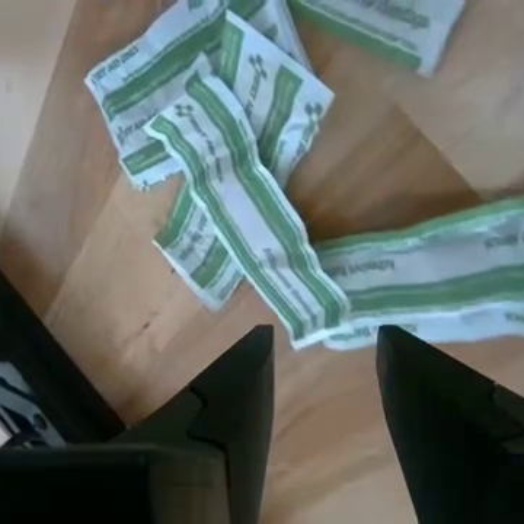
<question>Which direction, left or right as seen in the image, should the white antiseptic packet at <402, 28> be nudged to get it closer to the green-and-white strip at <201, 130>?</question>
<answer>left</answer>
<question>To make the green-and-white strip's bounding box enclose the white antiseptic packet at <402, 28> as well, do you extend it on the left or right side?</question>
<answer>right</answer>
